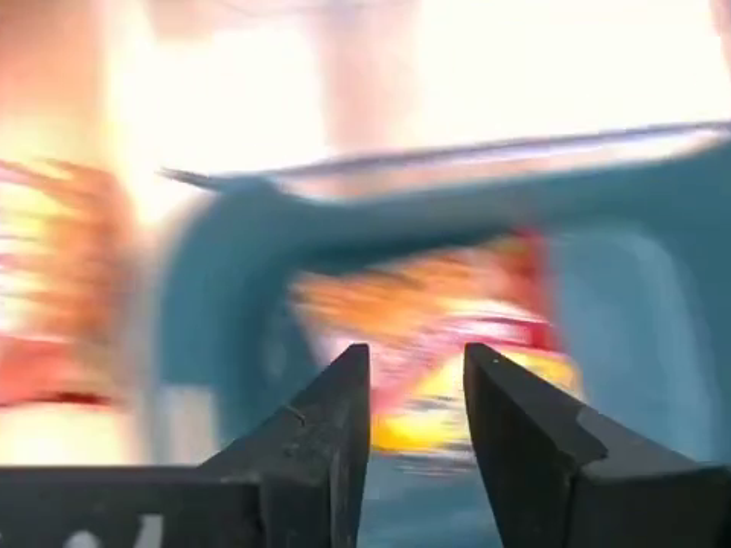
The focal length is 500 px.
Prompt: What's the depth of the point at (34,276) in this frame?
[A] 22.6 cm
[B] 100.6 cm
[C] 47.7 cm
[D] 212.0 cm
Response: A

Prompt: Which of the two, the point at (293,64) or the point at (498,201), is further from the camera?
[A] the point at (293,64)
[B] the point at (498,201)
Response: A

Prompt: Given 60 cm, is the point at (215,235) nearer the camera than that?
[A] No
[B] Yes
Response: B

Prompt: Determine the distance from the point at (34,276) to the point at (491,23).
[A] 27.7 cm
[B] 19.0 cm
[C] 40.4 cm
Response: A

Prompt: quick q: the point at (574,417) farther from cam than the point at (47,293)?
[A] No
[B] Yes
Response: A

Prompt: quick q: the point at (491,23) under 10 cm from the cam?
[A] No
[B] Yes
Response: A

